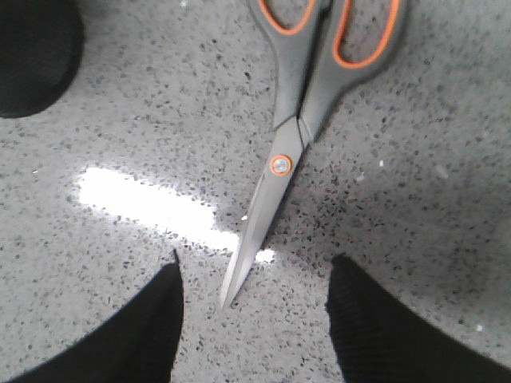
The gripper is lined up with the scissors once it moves 11 mm right and 13 mm up.
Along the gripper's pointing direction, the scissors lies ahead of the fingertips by 88 mm.
